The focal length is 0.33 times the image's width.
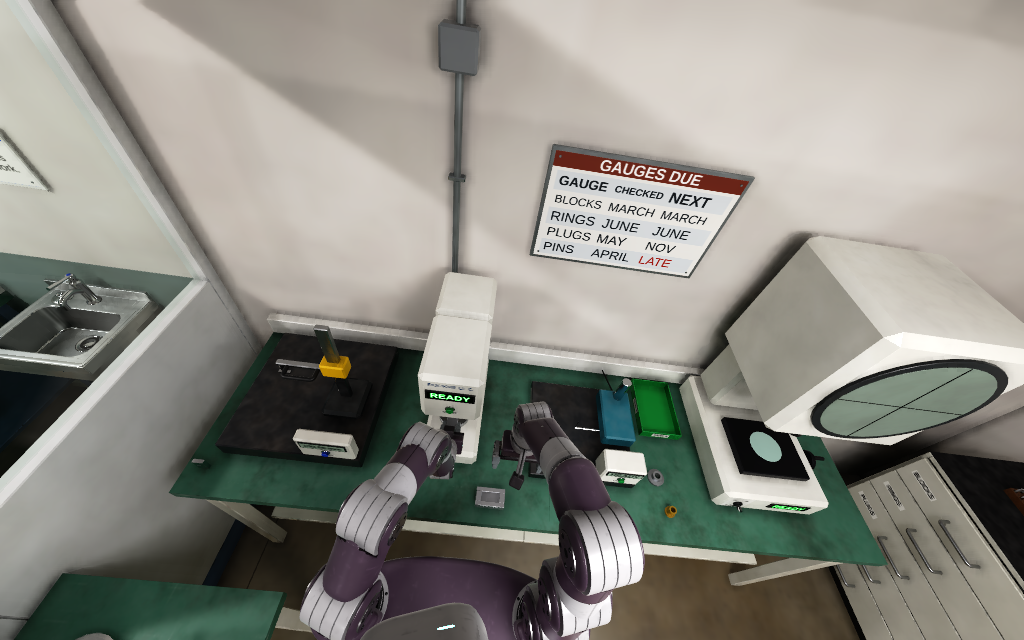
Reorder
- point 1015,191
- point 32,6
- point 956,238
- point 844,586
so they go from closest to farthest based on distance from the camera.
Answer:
point 32,6 → point 1015,191 → point 956,238 → point 844,586

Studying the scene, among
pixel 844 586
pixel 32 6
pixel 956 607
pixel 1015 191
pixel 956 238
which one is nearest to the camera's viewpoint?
pixel 32 6

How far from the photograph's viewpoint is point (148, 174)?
1122 mm

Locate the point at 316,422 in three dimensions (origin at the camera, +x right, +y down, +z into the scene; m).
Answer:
(-0.707, 0.371, 1.328)

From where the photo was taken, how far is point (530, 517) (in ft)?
4.192

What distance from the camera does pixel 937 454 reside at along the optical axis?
1.665m

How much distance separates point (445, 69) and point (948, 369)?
1.364m

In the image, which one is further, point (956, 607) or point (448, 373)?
point (956, 607)

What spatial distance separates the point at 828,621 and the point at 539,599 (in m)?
2.383

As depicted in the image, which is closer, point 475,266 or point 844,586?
point 475,266

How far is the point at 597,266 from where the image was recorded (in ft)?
4.321

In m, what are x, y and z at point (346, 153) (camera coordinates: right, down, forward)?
(-0.481, -0.483, 1.066)

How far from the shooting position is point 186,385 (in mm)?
1374

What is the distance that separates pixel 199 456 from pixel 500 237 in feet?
4.206

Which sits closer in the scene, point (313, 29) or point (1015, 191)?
point (313, 29)

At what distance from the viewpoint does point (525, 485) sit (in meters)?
1.347

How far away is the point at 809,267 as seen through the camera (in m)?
1.067

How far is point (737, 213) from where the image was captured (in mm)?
1133

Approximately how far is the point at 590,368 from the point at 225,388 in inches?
63.32

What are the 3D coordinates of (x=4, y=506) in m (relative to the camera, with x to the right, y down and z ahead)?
(-1.216, 0.447, 0.879)

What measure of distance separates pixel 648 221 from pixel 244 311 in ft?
5.554

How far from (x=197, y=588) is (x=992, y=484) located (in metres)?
3.036

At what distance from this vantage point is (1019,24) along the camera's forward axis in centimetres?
77.6
